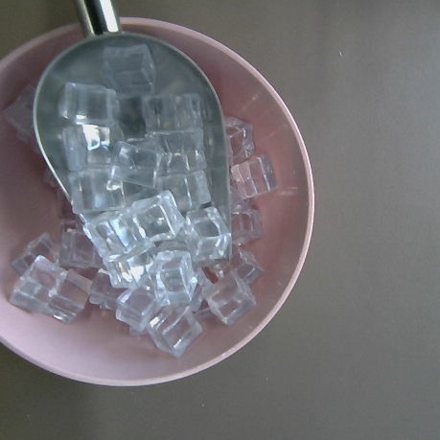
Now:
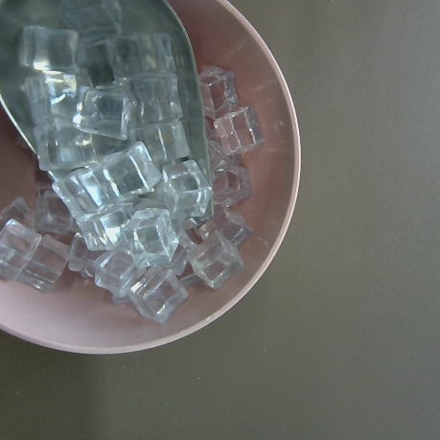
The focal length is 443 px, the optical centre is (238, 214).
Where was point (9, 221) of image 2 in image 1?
[38, 258]
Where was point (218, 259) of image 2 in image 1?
[233, 298]
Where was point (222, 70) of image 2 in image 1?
[241, 121]
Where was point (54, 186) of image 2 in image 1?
[84, 228]
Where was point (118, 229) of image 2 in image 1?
[141, 268]
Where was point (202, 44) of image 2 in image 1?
[223, 97]
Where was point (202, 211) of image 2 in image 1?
[220, 254]
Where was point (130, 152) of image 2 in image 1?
[160, 202]
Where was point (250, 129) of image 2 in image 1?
[264, 175]
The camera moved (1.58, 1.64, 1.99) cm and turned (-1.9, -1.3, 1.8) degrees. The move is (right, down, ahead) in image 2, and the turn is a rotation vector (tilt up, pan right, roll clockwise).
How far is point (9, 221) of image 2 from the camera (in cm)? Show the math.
Same point in image 1: (38, 258)
Lens distortion: small
Without the rotation = (38, 258) rotated by (1.9, 1.3, -1.8) degrees = (52, 249)
Shift in x = 52 - 9 = 43 px
Pixels from centre = 52 - 238 = -186 px
Depth = (focal length * move right - pixels from centre * move ahead) / shift = (443 * 1.58 - (-186) * 1.99) / 43 = (699.94 - (-370.14)) / 43 = 1070.08 / 43 = 24.9 cm
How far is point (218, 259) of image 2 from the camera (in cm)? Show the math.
Same point in image 1: (233, 298)
Lens distortion: small
Without the rotation = (233, 298) rotated by (1.9, 1.3, -1.8) degrees = (245, 283)
Shift in x = 245 - 218 = 27 px
Pixels from centre = 245 - 238 = 7 px
Depth = (focal length * move right - pixels from centre * move ahead) / shift = (443 * 1.58 - 7 * 1.99) / 27 = (699.94 - 13.93) / 27 = 686.01 / 27 = 25.4 cm
